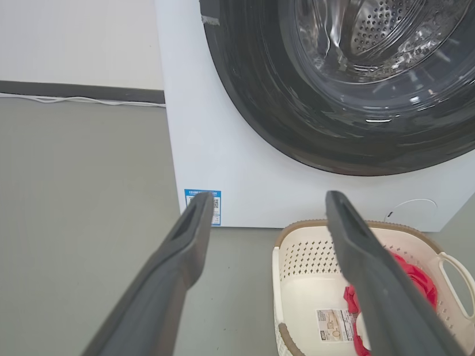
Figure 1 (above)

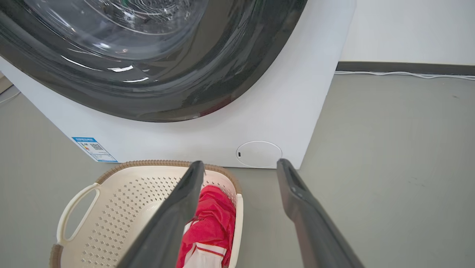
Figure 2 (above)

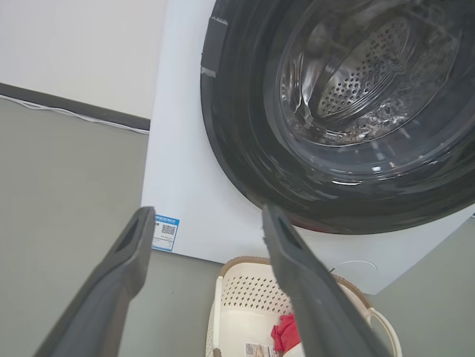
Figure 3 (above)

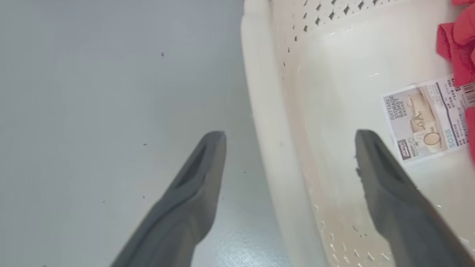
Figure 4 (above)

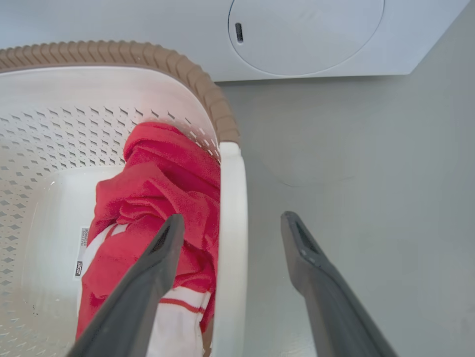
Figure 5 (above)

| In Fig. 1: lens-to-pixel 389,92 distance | 0.384 metres. |
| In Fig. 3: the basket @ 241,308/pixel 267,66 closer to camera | Pixel 267,66. |
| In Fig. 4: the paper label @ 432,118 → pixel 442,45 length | 0.060 metres. |
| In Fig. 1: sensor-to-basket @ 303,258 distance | 0.523 metres. |
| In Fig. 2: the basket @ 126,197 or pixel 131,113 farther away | The basket @ 126,197. |
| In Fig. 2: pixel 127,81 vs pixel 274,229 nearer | Pixel 127,81. |
